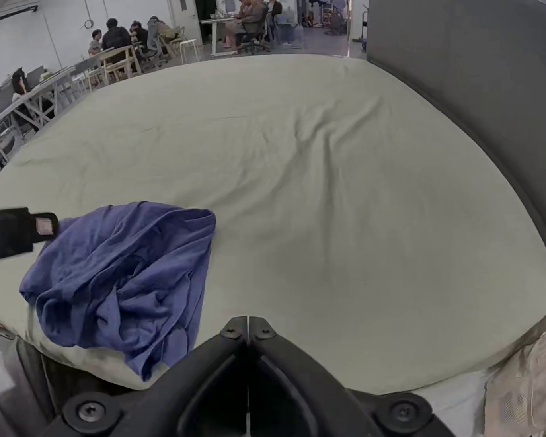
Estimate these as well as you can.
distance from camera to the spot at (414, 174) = 0.38 m.
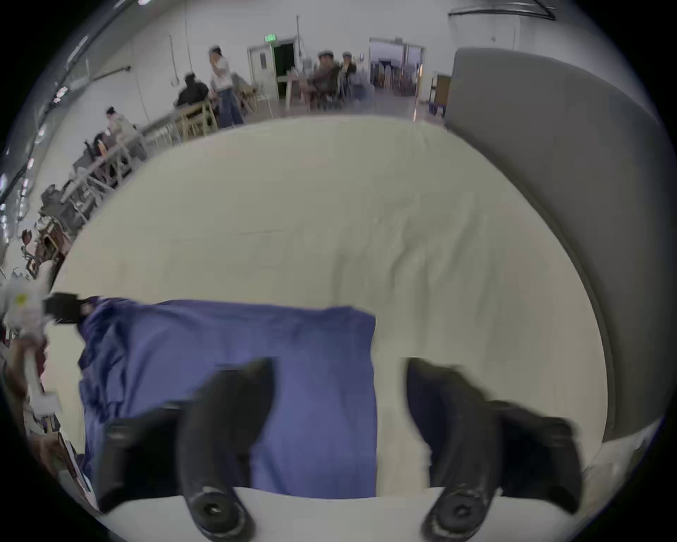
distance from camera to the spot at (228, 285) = 0.25 m.
